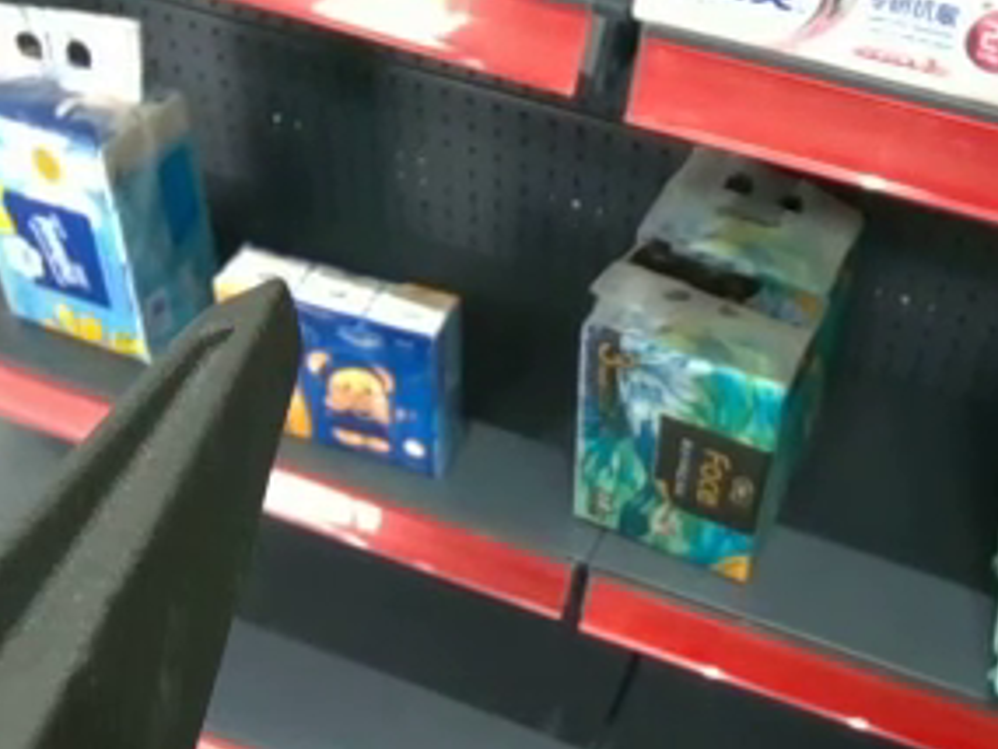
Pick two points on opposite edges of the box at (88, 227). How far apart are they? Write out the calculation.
Real size ≈ 18.8 cm
Opposite edges: (61, 90), (113, 348)
Size in the image = √((113 - 61)² + (348 - 90)²) = 263 px
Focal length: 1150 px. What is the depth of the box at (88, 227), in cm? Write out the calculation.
Depth = focal length · real size / size in the image = 1150 · 18.8 / 263 = 82.2 cm
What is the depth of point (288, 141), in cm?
100.3
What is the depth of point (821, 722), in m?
1.12
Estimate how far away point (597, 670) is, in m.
1.13
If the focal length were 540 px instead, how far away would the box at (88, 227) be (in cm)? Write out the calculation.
Depth = focal length · real size / size in the image = 540 · 18.8 / 263 = 38.6 cm
